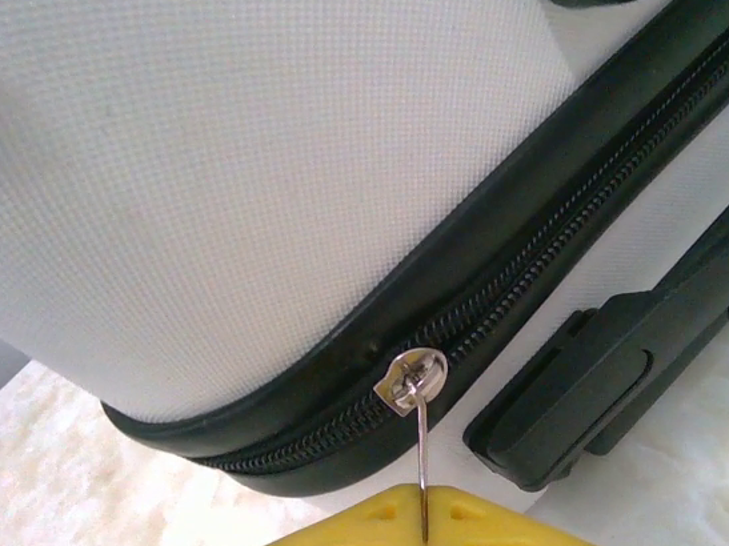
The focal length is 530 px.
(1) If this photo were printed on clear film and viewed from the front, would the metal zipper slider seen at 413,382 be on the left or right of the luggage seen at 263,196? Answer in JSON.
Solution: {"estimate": "right"}
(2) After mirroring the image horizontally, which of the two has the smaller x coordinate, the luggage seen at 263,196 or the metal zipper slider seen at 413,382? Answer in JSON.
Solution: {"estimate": "the metal zipper slider"}
